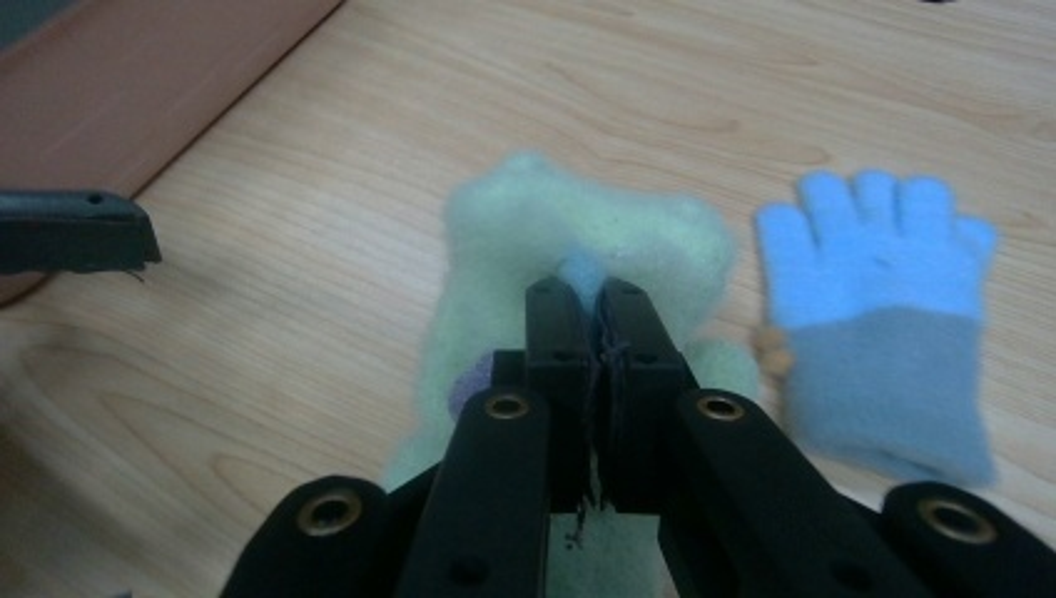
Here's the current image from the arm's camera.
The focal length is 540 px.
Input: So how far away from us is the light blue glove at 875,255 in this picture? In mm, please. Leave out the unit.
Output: 203
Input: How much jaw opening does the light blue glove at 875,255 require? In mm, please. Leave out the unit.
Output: 68
